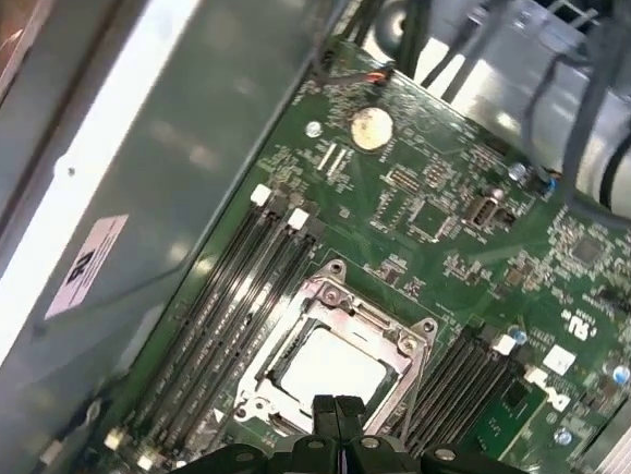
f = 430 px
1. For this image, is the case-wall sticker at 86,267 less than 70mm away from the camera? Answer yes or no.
no
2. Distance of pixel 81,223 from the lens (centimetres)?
7.2cm
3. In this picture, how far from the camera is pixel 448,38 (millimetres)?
223mm
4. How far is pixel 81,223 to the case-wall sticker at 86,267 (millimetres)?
45mm
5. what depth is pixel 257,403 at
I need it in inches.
8.8in
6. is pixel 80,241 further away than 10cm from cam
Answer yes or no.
no
